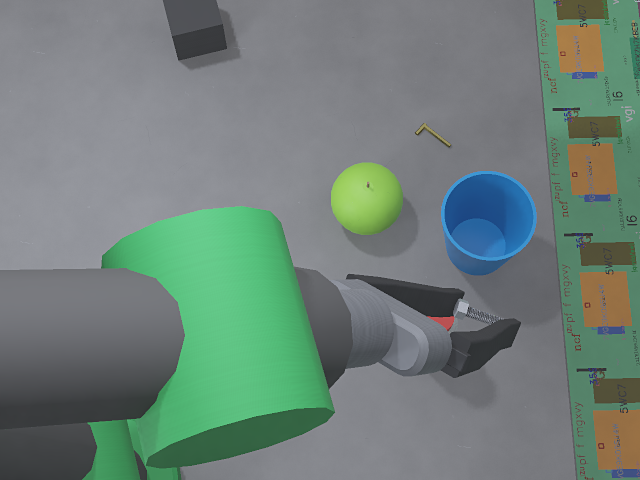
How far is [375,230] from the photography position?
1.102 metres

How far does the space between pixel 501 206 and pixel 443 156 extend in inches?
3.68

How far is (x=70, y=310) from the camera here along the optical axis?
0.519m

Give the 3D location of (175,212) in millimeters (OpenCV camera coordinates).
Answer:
(-143, -27, 1148)

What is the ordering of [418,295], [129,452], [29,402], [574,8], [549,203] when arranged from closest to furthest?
[29,402] → [418,295] → [129,452] → [549,203] → [574,8]

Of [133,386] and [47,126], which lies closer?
[133,386]

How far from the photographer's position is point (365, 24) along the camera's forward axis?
121.3 cm

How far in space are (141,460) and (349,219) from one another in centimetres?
29.1

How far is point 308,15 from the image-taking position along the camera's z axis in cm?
121.7

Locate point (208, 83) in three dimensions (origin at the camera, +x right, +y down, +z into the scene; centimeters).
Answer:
(-11.4, -16.1, 119.3)

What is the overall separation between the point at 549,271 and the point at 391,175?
18.1cm

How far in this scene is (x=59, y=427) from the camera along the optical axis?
0.801 meters

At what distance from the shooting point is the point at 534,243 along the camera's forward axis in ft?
3.723

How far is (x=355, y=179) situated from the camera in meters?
1.091

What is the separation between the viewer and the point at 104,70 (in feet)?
3.933

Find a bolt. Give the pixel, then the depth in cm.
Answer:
[473,313], 82.2 cm

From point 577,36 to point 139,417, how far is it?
159.7 cm

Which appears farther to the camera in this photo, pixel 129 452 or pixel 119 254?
pixel 129 452
